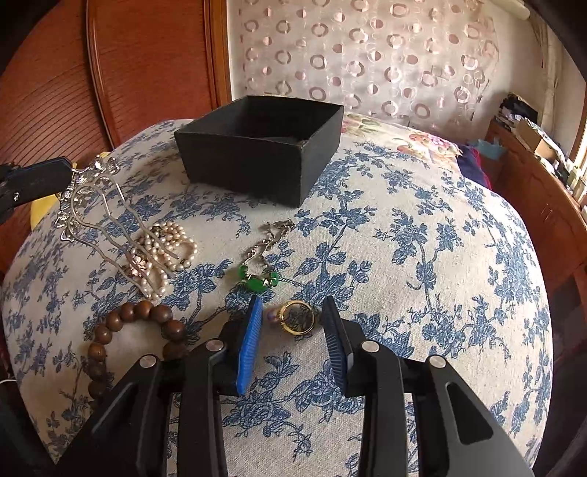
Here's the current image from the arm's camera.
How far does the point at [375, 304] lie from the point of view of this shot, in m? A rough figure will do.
0.13 m.
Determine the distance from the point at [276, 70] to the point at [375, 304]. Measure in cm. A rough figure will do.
223 cm.
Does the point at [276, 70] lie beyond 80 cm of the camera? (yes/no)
Yes.
